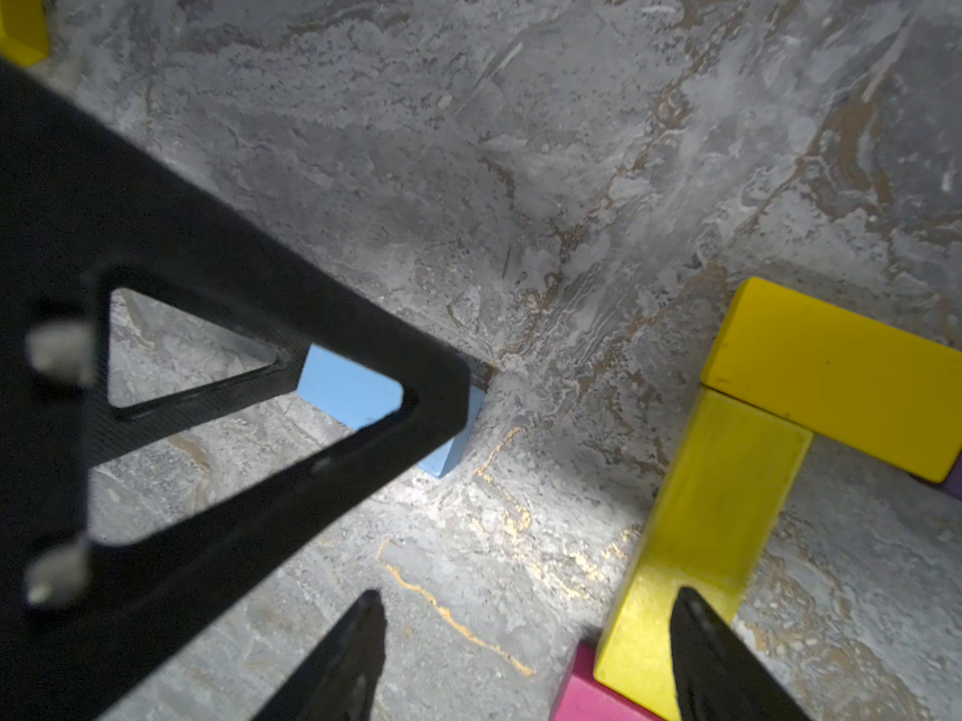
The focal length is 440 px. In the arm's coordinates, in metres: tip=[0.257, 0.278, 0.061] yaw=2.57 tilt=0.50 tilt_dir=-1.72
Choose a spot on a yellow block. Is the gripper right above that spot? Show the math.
Yellow block: pixel (739, 454)
Going straight down, the gripper lands at: (569, 525)
Error right in the image ≈ 0.050 m
Error up in the image ≈ 0.028 m
Image right, in the arm's axes = (cos(yaw), sin(yaw)) = (cos(2.57), sin(2.57)) = (-0.841, 0.541)
Image up, in the arm's axes = (-sin(yaw), cos(yaw)) = (-0.541, -0.841)
Move = error right × image right + error up × image up = 0.050 × (-0.841, 0.541) + 0.028 × (-0.541, -0.841) = (-0.057, 0.004) m
New position = tip + move = (0.257, 0.278) + (-0.057, 0.004) = (0.200, 0.282) m
Length of the move = √((-0.057)² + 0.004²) = 0.057 m
Lined up (within 0.02 m)? 0.057 ≥ 0.02, so no
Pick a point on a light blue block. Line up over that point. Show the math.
Light blue block: pixel (353, 393)
Going straight down, the gripper lands at: (569, 525)
Error right in the image ≈ -0.071 m
Error up in the image ≈ 0.041 m
Image right, in the arm's axes = (cos(yaw), sin(yaw)) = (cos(2.57), sin(2.57)) = (-0.841, 0.541)
Image up, in the arm's axes = (-sin(yaw), cos(yaw)) = (-0.541, -0.841)
Move = error right × image right + error up × image up = -0.071 × (-0.841, 0.541) + 0.041 × (-0.541, -0.841) = (0.038, -0.073) m
New position = tip + move = (0.257, 0.278) + (0.038, -0.073) = (0.295, 0.205) m
Length of the move = √(0.038² + (-0.073)²) = 0.082 m
Lined up to begin with (within 0.02 m)? 0.082 ≥ 0.02, so no
